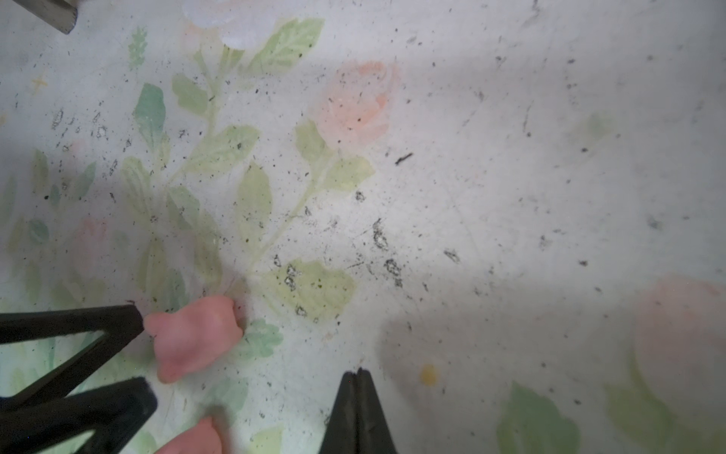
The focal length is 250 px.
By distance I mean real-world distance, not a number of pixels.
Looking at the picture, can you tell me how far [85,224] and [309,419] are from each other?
223mm

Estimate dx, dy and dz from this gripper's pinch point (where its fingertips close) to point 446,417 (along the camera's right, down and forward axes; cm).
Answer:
(3.9, 1.8, 1.1)

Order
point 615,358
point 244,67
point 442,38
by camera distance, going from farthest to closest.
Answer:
point 244,67 → point 442,38 → point 615,358

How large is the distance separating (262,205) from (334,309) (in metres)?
0.070

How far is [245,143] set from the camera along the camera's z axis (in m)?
0.156

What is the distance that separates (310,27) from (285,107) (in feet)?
0.155

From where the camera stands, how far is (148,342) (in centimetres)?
16.3

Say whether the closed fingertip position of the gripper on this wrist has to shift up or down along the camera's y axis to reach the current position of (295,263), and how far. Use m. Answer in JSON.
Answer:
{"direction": "up", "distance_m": 0.039}

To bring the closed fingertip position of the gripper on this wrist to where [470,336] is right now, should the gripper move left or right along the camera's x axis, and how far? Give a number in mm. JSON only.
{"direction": "right", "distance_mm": 49}

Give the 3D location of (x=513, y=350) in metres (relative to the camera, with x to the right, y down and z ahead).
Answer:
(0.062, 0.041, 0.101)

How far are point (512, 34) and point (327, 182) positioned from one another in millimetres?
105

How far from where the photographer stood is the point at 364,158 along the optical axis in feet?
0.427

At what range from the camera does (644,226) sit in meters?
0.092

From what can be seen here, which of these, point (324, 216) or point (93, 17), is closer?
point (324, 216)

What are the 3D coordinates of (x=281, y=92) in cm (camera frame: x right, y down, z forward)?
(-4.4, -8.2, 15.1)

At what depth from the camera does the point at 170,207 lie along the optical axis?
170 mm

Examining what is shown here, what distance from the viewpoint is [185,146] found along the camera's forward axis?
0.565 feet

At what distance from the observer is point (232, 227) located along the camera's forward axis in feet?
0.498

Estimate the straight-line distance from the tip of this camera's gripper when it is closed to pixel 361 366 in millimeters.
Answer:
25

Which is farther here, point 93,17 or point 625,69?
point 93,17

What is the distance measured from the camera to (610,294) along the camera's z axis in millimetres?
93

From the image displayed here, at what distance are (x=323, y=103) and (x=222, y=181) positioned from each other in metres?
0.077

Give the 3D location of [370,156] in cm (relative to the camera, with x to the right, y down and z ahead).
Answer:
(0.7, -4.0, 12.9)

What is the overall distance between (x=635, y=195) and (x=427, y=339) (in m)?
0.093

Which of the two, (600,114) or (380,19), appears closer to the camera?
(600,114)

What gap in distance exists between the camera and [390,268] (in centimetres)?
12.0

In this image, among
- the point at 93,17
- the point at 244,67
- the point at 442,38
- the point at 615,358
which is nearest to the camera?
the point at 615,358
